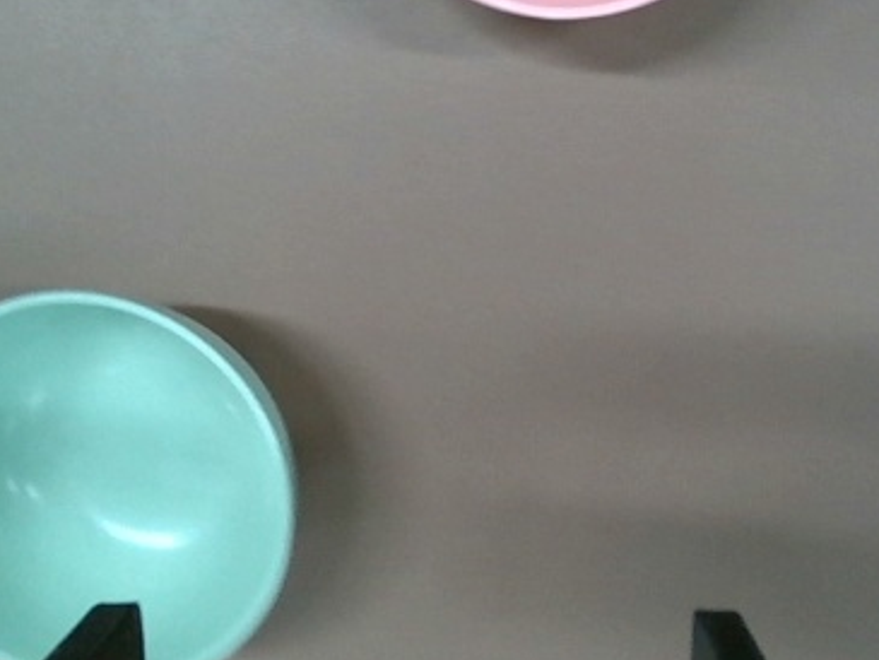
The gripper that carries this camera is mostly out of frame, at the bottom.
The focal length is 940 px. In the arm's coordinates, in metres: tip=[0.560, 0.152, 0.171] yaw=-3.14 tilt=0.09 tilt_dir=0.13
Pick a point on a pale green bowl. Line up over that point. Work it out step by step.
Pale green bowl: at (87, 454)
Spot straight below the gripper: (494, 394)
Gap right in the image ≈ -0.152 m
Gap up in the image ≈ -0.023 m
Image right, in the arm's axes = (cos(yaw), sin(yaw)) = (cos(-3.14), sin(-3.14)) = (-1.000, -0.002)
Image up, in the arm's axes = (-sin(yaw), cos(yaw)) = (0.002, -1.000)
Move = gap right · image right + gap up · image up = -0.152 · (-1.000, -0.002) + (-0.023) · (0.002, -1.000) = (0.152, 0.023) m
New position = tip + move = (0.560, 0.152) + (0.152, 0.023) = (0.712, 0.175) m
Distance to move = √(0.152² + 0.023²) = 0.154 m
Lined up to begin with (within 0.02 m)? 0.154 ≥ 0.02, so no
